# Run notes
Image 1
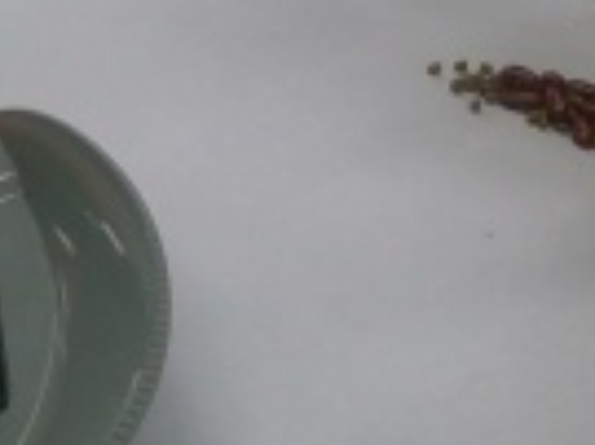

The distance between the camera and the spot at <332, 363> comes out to 22.4 centimeters.
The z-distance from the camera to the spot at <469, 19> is 38.5 centimeters.
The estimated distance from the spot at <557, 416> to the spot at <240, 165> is 11.6 centimeters.
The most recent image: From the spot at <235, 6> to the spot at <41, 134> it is 13.2 centimeters.
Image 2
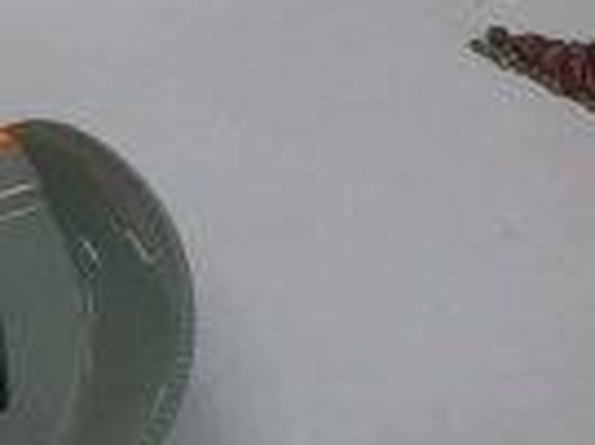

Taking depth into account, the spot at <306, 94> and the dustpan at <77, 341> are 13.1 centimeters apart.
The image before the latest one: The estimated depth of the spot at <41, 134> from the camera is 25.0 centimeters.
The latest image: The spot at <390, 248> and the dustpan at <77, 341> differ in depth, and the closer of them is the dustpan at <77, 341>.
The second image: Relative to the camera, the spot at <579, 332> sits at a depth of 24.3 centimeters.
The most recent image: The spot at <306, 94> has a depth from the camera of 31.8 centimeters.
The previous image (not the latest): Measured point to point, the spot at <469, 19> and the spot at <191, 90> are 13.5 centimeters apart.
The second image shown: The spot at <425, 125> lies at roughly 31.3 centimeters from the camera.
